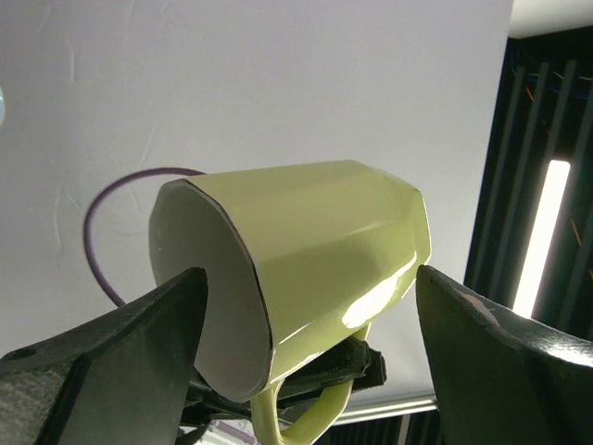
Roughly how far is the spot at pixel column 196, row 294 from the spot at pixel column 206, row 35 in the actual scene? approx. 57.9 cm
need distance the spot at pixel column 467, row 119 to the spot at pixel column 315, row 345 approx. 76.5 cm
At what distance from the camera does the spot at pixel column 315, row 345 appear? approx. 13.7 cm
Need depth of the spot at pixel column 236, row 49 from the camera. approx. 63.1 cm
